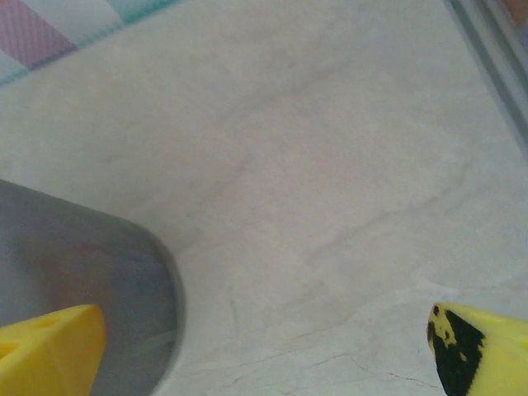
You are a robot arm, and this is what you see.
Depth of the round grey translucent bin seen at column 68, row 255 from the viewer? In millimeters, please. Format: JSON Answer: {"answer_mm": 227}
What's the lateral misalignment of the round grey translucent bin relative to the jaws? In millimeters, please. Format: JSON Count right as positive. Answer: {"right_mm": -137}
